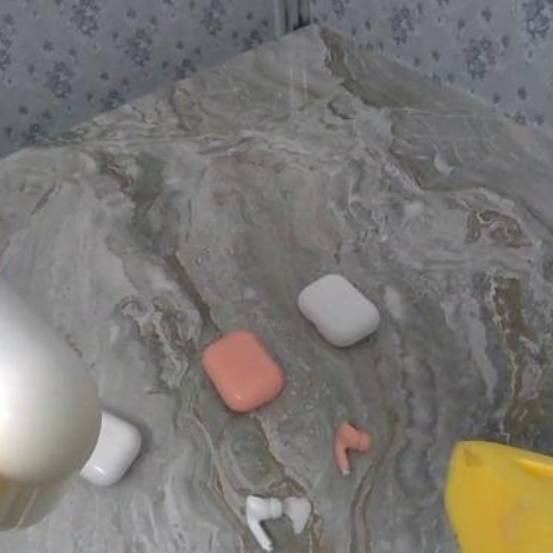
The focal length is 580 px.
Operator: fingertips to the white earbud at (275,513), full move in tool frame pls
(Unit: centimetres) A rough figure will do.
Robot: Right: 4 centimetres; down: 22 centimetres; forward: 18 centimetres
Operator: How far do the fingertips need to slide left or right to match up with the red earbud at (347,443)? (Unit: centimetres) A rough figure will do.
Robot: Right: 9 centimetres
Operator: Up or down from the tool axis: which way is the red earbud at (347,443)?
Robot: Down
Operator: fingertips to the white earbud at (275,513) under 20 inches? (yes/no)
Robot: Yes
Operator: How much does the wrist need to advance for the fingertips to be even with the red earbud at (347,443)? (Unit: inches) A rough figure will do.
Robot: 8 inches
